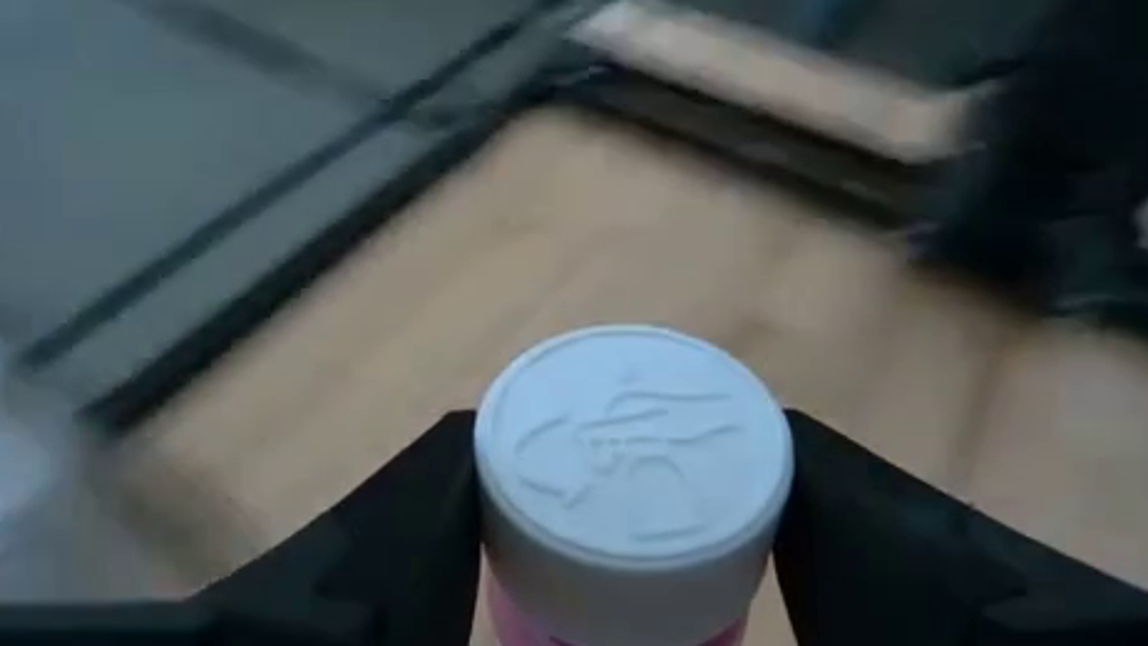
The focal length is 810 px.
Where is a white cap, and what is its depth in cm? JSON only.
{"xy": [634, 436], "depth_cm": 9.4}
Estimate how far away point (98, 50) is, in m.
2.347
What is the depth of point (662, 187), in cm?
60.2
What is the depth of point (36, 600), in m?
0.213
